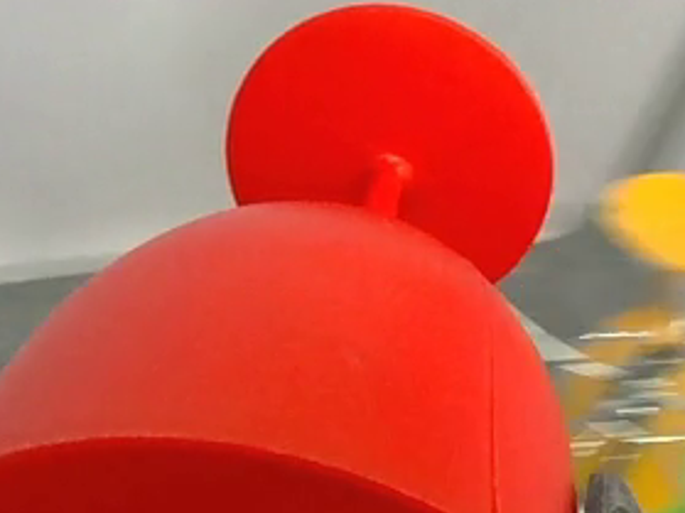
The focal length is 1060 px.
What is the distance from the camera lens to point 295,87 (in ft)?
0.787

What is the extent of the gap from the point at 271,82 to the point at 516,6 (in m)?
0.655

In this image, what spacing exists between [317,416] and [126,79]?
27.10 inches

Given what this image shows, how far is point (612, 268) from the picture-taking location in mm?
995

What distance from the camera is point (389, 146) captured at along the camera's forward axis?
23.9 centimetres

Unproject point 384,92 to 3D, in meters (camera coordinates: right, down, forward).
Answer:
(0.010, -0.035, 0.237)

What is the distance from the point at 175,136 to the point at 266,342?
712 millimetres

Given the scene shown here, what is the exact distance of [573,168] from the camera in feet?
3.373

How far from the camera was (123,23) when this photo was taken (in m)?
0.737

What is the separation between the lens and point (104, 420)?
0.335 feet

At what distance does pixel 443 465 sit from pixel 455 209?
0.143m

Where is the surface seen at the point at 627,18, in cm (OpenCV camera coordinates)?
(24.7, -20.8, 91.5)

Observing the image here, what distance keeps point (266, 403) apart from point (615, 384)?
1.041ft

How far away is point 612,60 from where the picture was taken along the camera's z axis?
944 millimetres

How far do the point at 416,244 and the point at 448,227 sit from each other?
0.098 meters

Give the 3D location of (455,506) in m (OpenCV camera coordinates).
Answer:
(0.010, 0.023, 0.097)

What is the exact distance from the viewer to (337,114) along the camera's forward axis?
9.43 inches

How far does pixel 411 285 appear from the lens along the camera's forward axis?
0.132 m
